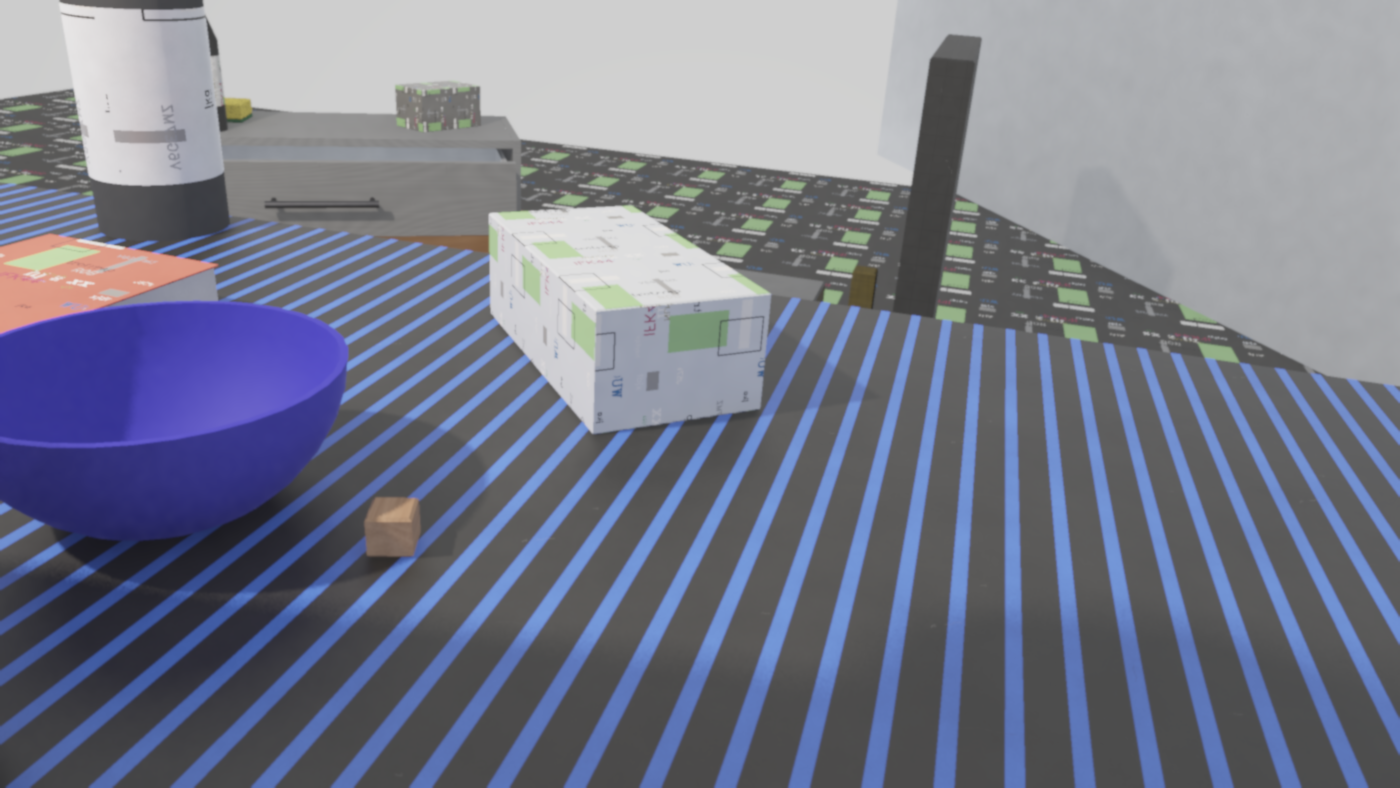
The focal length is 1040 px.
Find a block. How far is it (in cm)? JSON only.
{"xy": [392, 527], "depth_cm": 39.0}
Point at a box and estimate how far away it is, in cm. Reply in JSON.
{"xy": [627, 316], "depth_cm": 48.5}
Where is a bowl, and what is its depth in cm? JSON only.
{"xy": [157, 396], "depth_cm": 45.9}
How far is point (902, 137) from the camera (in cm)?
526.8
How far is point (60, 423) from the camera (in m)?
0.431
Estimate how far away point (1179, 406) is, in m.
0.582
